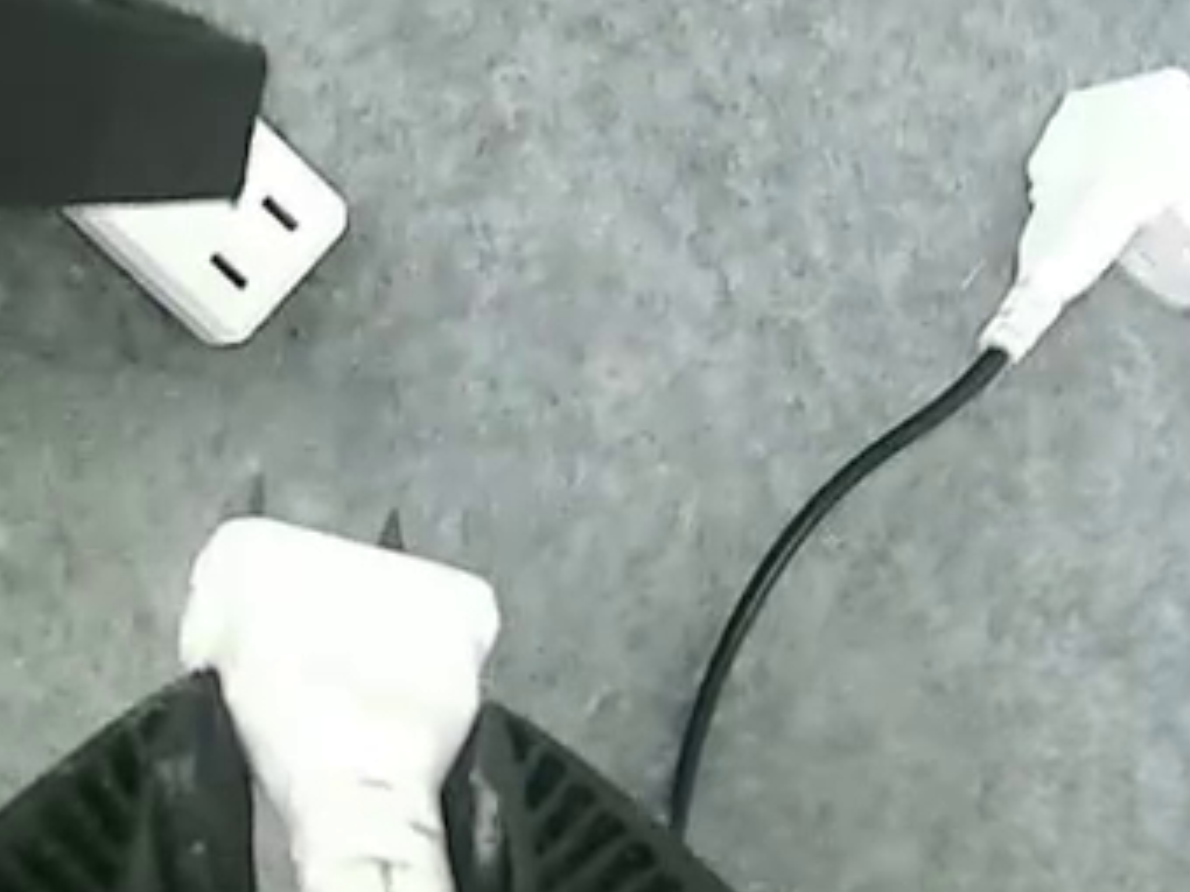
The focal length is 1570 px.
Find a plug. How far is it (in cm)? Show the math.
Location: (222, 264)
Opposite edges: (143, 290), (289, 144)
Span in the image = √((289 - 143)² + (290 - 144)²) = 206 px
True span ≈ 3.2 cm
Depth = focal length · true span / span in the image = 1570 · 3.2 / 206 = 24.4 cm
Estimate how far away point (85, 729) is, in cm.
25.9
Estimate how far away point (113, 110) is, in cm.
10.4
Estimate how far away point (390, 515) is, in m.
0.270
